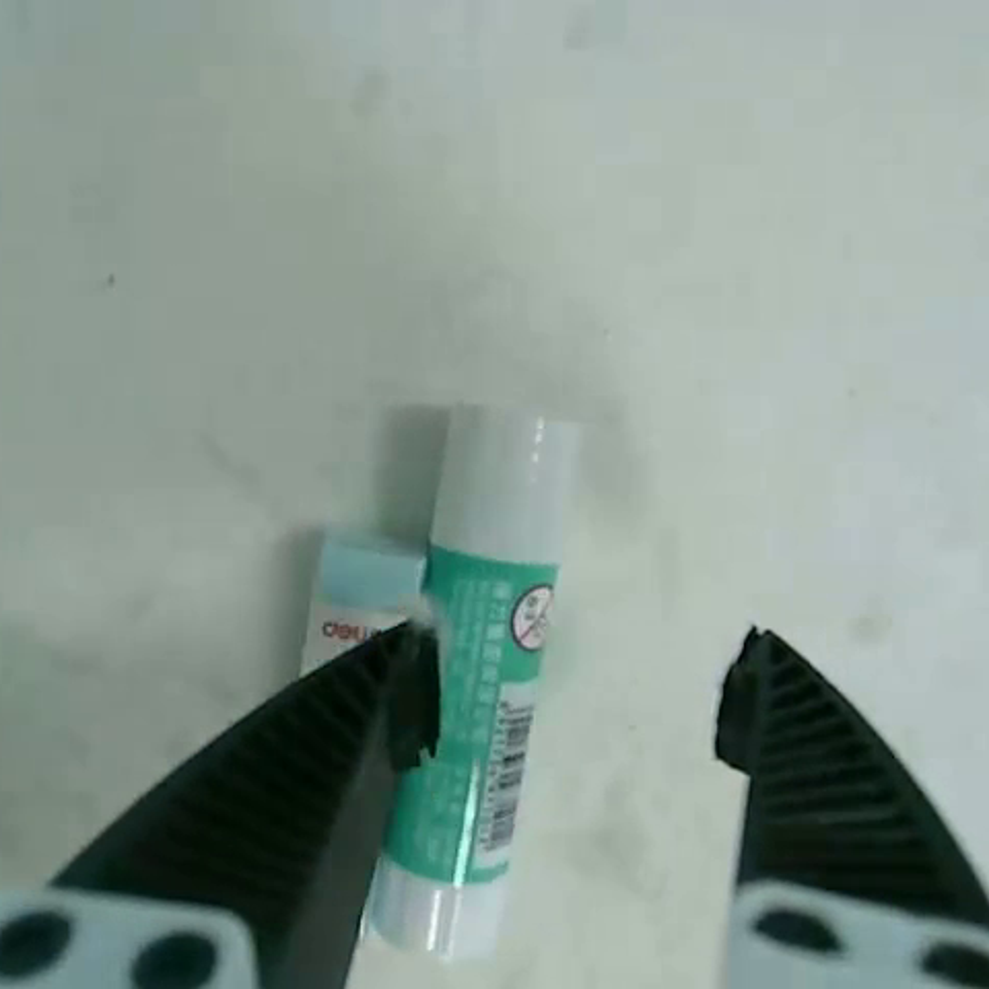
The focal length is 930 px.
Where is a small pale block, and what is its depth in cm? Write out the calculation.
Position in the image: (357, 600)
Endpoints: (310, 600), (410, 616)
Span in pixels = sqrt((410 - 310)**2 + (616 - 600)**2) = 101 px
Actual span ~ 1.5 cm
Depth = focal length * actual span / span in pixels = 930 * 1.5 / 101 = 13.8 cm
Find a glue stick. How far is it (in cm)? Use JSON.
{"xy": [476, 701], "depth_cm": 13.4}
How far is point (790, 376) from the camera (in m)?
0.16
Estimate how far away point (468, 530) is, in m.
0.14
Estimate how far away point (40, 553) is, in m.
0.15
